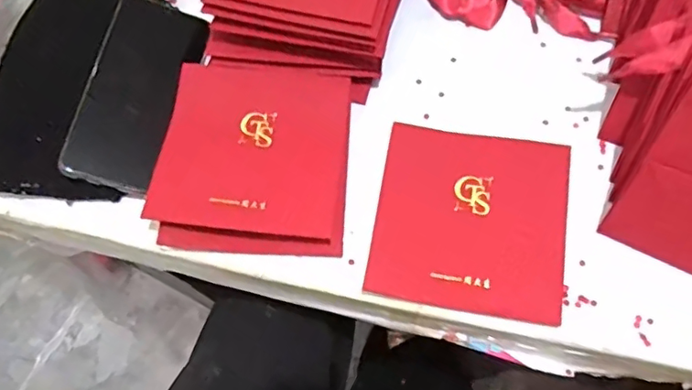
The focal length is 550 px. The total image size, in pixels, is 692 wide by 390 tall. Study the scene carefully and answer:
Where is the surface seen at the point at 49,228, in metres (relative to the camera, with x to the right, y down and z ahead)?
(-0.233, 0.026, 0.434)

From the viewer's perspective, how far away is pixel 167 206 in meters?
0.403

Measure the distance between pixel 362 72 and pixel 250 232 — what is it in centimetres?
15.9

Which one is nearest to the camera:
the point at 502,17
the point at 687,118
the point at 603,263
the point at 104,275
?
the point at 687,118

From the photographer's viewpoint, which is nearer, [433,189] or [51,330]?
[433,189]

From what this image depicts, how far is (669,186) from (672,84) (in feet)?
0.228

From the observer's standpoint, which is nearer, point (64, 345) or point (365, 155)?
point (365, 155)

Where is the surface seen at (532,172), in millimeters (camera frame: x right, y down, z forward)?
(141, -17, 418)

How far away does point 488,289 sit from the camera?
1.287ft

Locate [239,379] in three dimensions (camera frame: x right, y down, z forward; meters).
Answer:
(-0.099, 0.171, 0.511)

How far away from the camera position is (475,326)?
0.401m

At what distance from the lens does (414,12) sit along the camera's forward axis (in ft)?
1.596

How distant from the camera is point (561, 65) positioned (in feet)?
1.531

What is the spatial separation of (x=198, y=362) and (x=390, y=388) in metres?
0.220

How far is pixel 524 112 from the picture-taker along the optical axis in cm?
45.5

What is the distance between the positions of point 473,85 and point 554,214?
129 millimetres

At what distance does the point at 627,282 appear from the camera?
401mm

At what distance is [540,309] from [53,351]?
44.40 inches

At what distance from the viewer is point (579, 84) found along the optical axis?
1.509 ft

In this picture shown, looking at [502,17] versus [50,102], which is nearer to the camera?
[50,102]

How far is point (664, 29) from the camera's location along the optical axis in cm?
39.5

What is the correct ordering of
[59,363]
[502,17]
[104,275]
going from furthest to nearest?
[59,363], [104,275], [502,17]

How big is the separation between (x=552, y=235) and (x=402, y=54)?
0.638 ft
